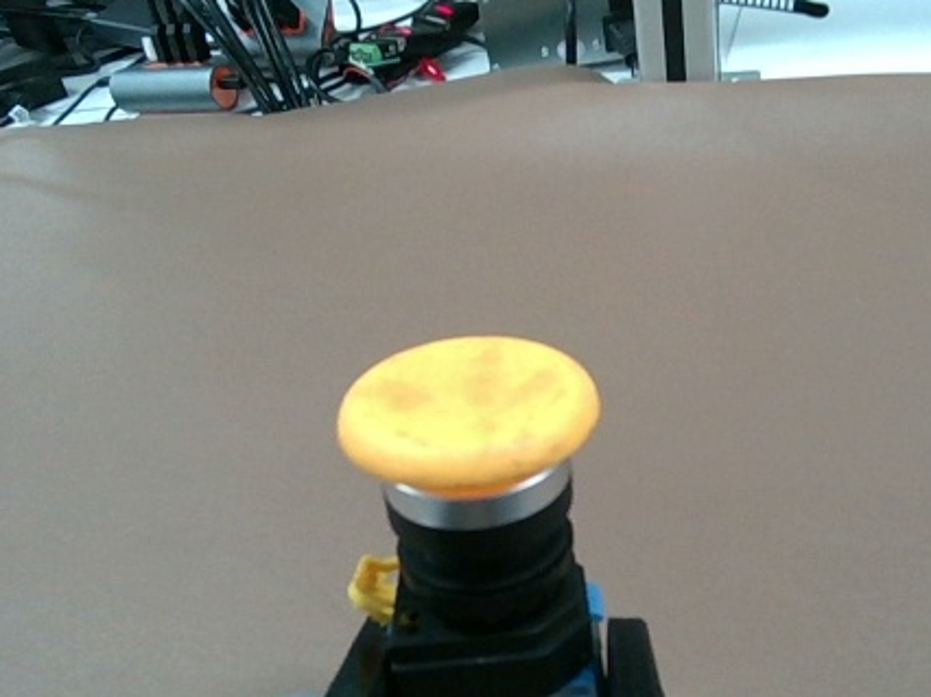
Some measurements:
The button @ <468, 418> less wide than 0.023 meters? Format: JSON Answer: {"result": false}
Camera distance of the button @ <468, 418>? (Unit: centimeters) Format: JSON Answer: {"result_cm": 12}
